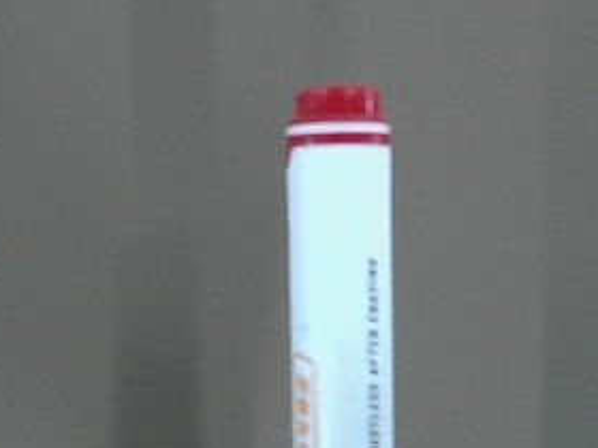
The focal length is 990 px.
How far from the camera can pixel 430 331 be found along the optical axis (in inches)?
8.56

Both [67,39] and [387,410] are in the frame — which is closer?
[387,410]

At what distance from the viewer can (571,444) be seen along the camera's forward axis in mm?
219

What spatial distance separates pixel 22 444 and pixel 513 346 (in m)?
0.109

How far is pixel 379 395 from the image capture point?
0.136 meters

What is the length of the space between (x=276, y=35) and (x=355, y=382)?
10.5 centimetres

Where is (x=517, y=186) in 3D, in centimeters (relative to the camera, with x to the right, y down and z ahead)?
(4.8, -0.8, 21.9)

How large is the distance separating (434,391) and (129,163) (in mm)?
83

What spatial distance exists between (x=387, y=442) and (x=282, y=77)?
0.103 meters

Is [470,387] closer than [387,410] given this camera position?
No

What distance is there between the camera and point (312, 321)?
135 millimetres

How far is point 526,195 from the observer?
0.219 metres

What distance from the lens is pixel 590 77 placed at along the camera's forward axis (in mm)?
221

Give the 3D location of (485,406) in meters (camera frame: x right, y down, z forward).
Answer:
(0.041, 0.040, 0.218)

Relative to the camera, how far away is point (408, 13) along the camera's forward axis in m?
0.219

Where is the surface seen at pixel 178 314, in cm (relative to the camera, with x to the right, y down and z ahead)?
(-2.6, 2.0, 21.4)

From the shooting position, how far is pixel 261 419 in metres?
0.214

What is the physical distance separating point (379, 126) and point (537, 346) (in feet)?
0.329

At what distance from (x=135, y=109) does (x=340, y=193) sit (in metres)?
0.093

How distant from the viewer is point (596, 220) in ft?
0.721
